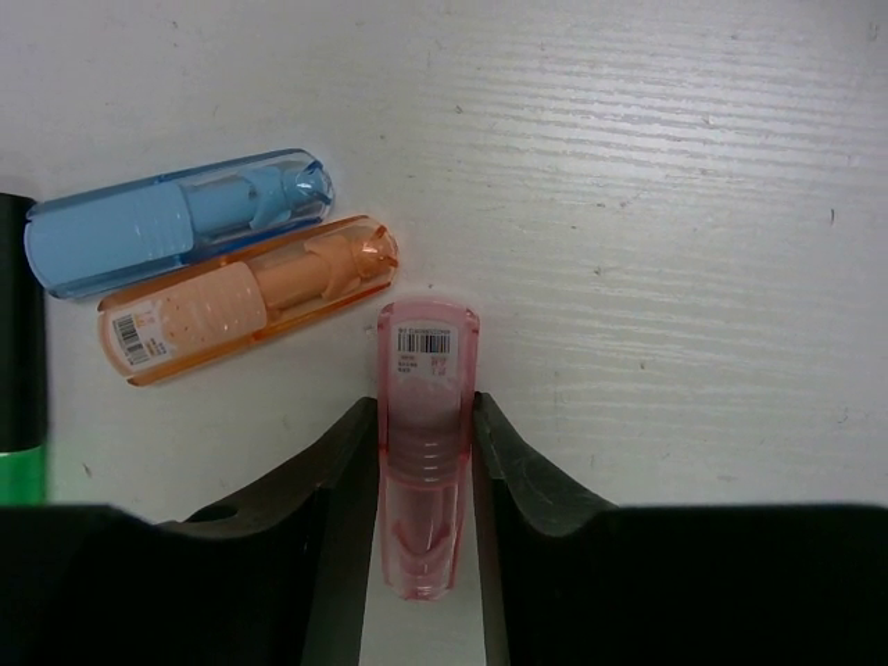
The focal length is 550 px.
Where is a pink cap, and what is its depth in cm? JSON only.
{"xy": [426, 333], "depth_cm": 13.8}
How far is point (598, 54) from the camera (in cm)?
13.8
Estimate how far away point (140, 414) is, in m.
0.164
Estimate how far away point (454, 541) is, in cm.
15.0
